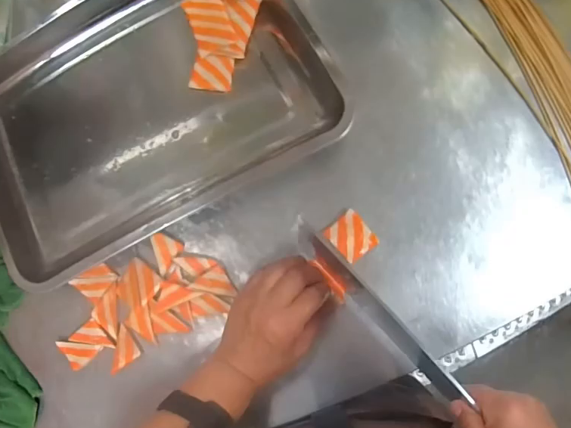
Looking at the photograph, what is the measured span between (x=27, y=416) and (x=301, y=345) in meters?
0.335

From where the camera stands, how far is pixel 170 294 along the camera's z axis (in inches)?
17.63

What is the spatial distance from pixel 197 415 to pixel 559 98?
53.1 centimetres

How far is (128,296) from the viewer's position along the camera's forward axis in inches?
17.89

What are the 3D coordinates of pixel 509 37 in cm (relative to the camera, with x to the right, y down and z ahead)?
(27.3, -21.8, 49.1)

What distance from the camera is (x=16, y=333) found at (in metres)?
0.456

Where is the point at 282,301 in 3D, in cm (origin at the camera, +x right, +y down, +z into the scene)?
(-0.2, 7.7, 40.7)

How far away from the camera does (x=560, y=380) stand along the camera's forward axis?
1264 millimetres

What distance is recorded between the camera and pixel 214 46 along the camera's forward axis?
1.513 ft

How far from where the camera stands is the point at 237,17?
1.542ft

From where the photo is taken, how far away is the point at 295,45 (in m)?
0.475

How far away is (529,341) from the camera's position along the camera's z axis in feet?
4.100

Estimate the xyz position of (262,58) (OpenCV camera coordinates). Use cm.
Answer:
(-2.3, -17.1, 49.0)

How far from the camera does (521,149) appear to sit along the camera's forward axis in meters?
0.479
